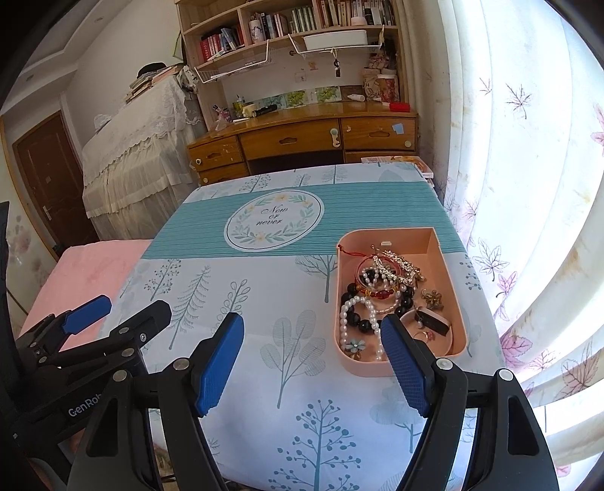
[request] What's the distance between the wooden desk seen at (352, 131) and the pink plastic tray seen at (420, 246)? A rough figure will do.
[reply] 32 inches
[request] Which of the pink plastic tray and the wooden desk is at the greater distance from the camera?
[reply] The wooden desk
